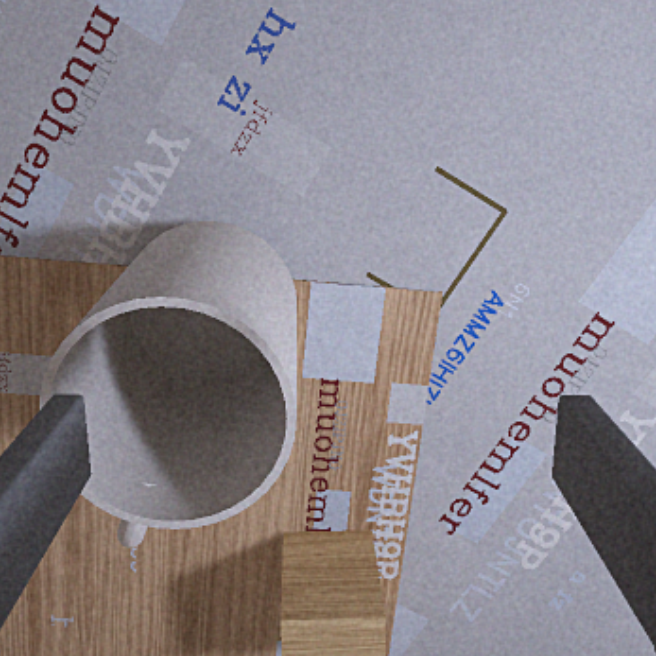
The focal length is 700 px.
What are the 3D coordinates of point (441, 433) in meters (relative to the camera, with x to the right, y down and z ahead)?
(0.055, 0.051, 0.352)

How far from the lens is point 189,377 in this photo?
1.082 ft

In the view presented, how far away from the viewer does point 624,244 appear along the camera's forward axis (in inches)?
12.68

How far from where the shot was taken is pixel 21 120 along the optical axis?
0.955 ft

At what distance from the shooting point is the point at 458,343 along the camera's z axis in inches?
13.22

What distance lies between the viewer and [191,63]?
0.286m

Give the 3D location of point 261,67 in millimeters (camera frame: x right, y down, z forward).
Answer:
(-28, -110, 288)

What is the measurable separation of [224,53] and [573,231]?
0.569 ft

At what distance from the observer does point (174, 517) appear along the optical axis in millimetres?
235

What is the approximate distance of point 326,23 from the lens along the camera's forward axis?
0.283 m

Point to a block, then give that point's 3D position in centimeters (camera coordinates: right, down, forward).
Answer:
(331,615), at (0.1, 12.3, 31.3)

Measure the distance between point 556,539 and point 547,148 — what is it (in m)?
0.201

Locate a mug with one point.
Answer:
[186, 380]

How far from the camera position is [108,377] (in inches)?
10.91
